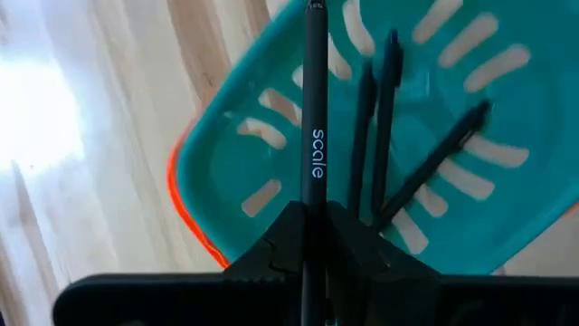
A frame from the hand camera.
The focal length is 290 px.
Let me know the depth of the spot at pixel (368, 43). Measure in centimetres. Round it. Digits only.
23

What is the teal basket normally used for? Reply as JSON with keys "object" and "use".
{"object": "teal basket", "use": "holding and storing small items"}

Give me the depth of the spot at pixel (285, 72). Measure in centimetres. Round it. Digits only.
24

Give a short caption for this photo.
A robot gripper holds a black pen above a teal basket with more black pens inside.

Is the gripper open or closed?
Closed, gripping something

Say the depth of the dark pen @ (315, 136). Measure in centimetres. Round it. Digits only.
10

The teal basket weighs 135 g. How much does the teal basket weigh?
The teal basket weighs 135 g.

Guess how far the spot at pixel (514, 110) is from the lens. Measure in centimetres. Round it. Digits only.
22

